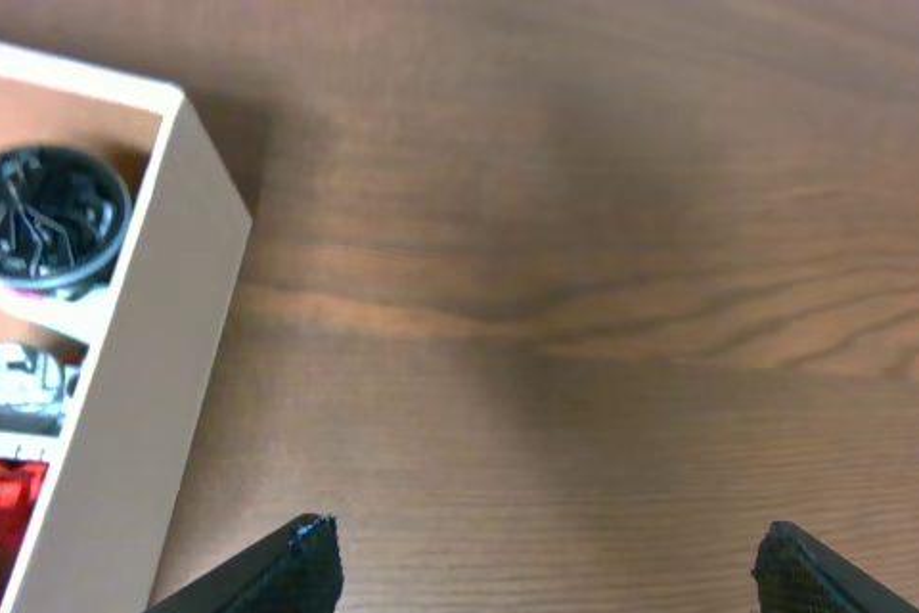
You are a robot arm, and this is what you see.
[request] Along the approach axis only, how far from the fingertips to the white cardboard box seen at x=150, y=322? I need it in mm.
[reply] about 118 millimetres
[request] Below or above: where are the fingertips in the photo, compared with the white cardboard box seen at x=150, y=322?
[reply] below
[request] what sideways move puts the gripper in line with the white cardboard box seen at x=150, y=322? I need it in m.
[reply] 0.132 metres left
